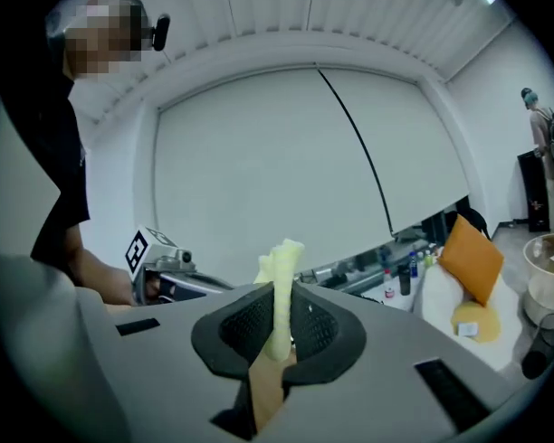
What's the camera depth reading for the spot at <242, 200>?
(A) 43 centimetres
(B) 88 centimetres
(C) 21 centimetres
(D) 10 centimetres
(B) 88 centimetres
i need the depth for the spot at <351, 222>
(A) 27 centimetres
(B) 84 centimetres
(C) 15 centimetres
(D) 48 centimetres
(B) 84 centimetres
Tell me the distance from the camera to the spot at <329, 210>.
(A) 55 centimetres
(B) 85 centimetres
(B) 85 centimetres
Which of the two, the spot at <333, 239> or the spot at <401, 261>, is further from the camera?
(A) the spot at <333, 239>
(B) the spot at <401, 261>
(B) the spot at <401, 261>
Which is nearer to the camera, would you say: the spot at <172, 294> or the spot at <386, 132>?
(A) the spot at <172, 294>
(B) the spot at <386, 132>
(A) the spot at <172, 294>
How far is the spot at <386, 132> located from the spot at <401, 261>?
(A) 199 centimetres
(B) 120 centimetres
(B) 120 centimetres
